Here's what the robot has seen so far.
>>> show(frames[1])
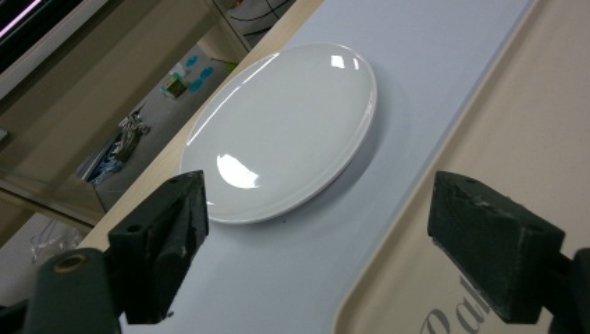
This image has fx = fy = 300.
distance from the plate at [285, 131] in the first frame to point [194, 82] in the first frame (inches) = 73.8
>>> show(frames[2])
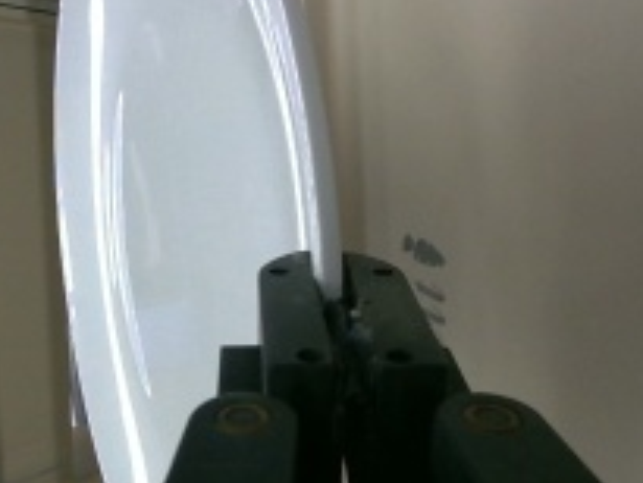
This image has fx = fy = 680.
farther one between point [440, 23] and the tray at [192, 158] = point [440, 23]
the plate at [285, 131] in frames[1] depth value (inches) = 11.0
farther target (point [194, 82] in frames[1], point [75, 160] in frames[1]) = point [194, 82] in frames[1]
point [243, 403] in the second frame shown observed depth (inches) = 2.9
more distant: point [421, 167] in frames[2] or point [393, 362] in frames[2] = point [421, 167] in frames[2]
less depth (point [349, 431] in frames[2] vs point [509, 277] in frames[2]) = point [349, 431] in frames[2]
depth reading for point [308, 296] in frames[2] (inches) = 3.9
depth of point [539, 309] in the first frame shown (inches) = 2.5
